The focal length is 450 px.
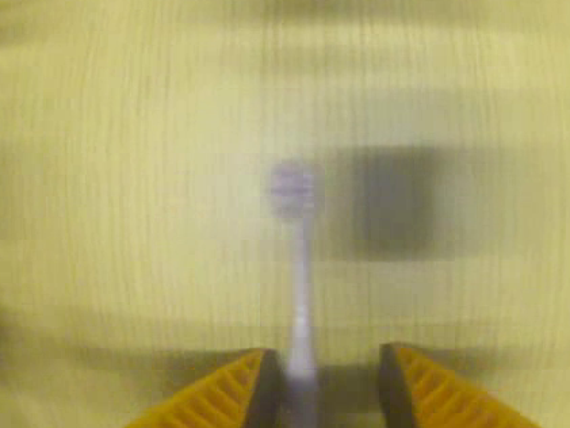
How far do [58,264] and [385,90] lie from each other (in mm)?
136

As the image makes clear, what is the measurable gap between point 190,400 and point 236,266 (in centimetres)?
5.2

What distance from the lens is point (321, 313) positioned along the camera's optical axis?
0.14m

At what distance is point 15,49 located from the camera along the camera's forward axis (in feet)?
0.47

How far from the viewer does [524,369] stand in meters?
0.14

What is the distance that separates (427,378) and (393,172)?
0.07 meters

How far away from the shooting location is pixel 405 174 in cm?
13.4

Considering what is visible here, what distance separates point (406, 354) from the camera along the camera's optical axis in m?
0.13

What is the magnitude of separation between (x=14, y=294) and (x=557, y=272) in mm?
206

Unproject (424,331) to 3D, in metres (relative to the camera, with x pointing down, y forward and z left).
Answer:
(0.046, 0.137, -0.046)

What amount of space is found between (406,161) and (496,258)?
0.05 meters

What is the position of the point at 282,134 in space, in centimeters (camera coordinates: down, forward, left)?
(-2.9, 13.7, 0.1)

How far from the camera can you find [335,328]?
5.49 inches

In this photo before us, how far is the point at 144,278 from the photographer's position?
0.14 meters

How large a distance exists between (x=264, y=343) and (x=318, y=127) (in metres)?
0.08

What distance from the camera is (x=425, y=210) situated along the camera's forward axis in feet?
0.44

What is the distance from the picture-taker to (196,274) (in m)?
0.14

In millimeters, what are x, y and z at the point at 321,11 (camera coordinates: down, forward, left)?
(-78, 133, -11)
